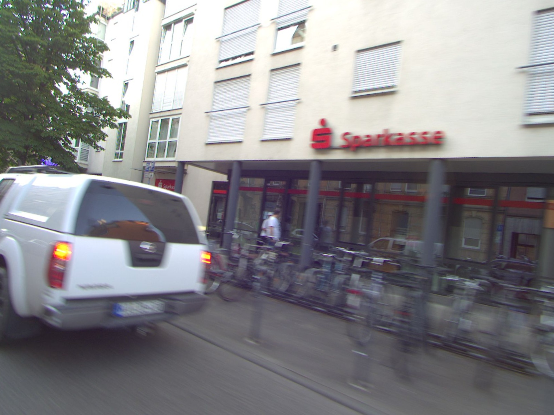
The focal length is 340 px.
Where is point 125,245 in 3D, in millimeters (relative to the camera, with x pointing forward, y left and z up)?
(3098, 1410, -337)

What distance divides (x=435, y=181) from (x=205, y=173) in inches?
482

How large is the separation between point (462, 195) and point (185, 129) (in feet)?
32.6

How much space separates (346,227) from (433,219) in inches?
895

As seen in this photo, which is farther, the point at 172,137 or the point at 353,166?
the point at 172,137

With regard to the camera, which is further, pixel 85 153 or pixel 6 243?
pixel 85 153

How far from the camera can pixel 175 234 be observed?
3.59 m

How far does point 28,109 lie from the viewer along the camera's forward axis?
1458 cm

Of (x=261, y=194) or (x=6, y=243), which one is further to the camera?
(x=261, y=194)

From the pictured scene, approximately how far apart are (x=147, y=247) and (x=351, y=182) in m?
8.67

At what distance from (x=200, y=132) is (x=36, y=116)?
314 inches

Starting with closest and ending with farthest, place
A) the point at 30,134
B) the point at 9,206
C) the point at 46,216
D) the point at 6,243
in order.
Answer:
the point at 46,216
the point at 6,243
the point at 9,206
the point at 30,134

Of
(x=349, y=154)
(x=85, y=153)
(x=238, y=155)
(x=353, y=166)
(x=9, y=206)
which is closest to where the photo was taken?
(x=9, y=206)

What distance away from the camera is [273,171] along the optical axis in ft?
42.4

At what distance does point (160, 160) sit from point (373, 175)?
1274 centimetres

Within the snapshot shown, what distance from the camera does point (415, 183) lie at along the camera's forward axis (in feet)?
32.9

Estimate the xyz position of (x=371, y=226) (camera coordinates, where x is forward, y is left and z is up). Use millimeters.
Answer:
(10467, -2828, -541)

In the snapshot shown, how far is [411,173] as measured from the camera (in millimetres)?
9988

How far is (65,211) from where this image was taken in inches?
112

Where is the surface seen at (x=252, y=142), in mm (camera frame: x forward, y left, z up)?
(11369, 811, 2074)

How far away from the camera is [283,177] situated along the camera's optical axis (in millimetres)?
12693

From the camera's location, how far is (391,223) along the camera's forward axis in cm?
1055

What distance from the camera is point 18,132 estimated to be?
1413 centimetres
